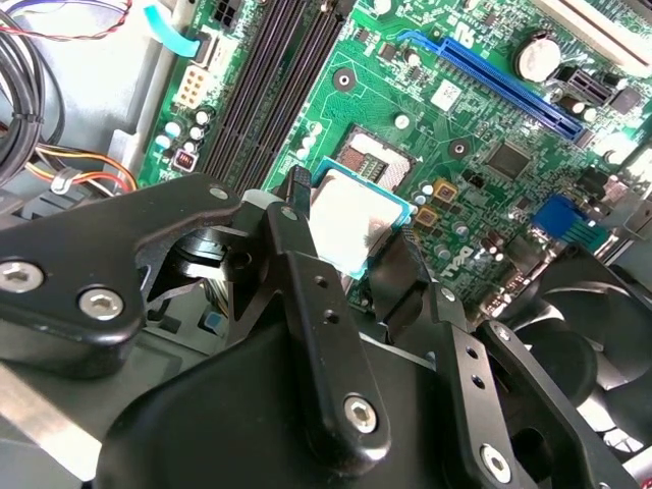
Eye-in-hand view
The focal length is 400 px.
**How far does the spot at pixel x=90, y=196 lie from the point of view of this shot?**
22.2 cm.

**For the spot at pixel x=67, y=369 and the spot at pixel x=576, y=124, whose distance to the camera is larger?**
The spot at pixel x=576, y=124.

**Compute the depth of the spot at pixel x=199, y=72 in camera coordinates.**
19.9 cm.

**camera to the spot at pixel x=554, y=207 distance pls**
23.5 cm.

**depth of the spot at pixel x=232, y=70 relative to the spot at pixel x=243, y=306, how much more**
9.0 cm.

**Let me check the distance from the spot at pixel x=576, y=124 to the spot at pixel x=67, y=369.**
24.0 cm.

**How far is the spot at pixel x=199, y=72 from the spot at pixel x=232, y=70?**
1.7 cm.

